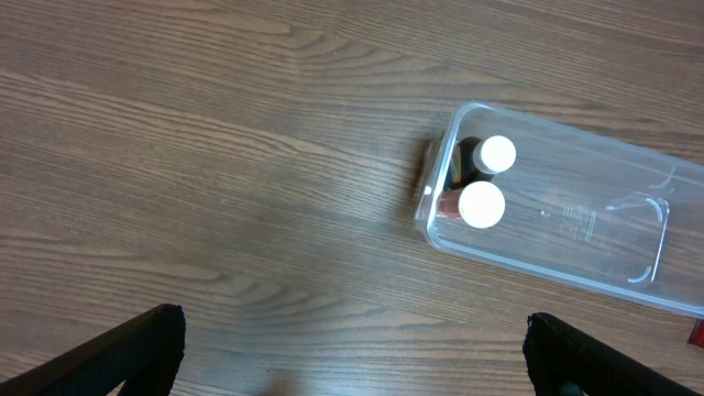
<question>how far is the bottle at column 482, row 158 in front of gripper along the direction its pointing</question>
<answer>20.5 centimetres or so.</answer>
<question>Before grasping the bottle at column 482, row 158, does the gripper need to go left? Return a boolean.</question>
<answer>false</answer>
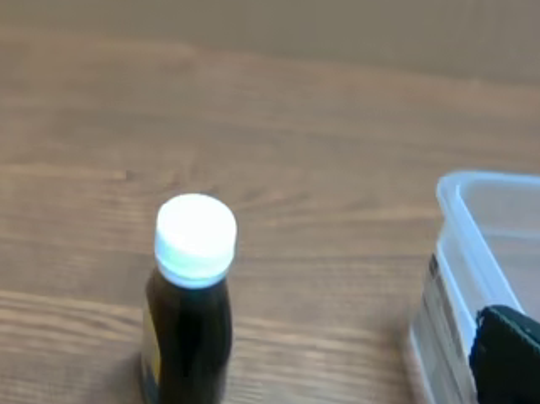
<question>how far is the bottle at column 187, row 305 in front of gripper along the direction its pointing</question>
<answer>7.8 centimetres or so.</answer>
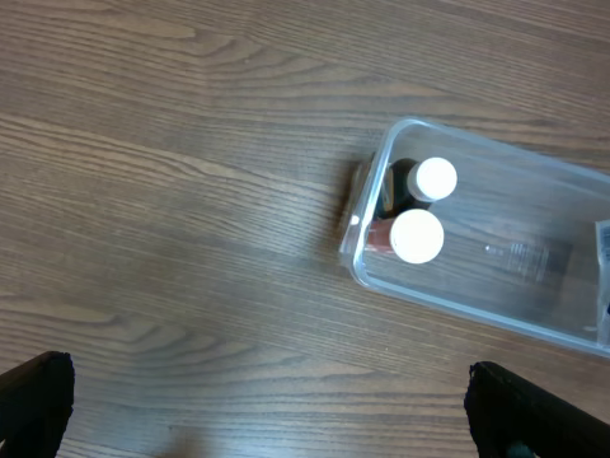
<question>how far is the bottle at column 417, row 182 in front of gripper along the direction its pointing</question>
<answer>20.5 centimetres or so.</answer>
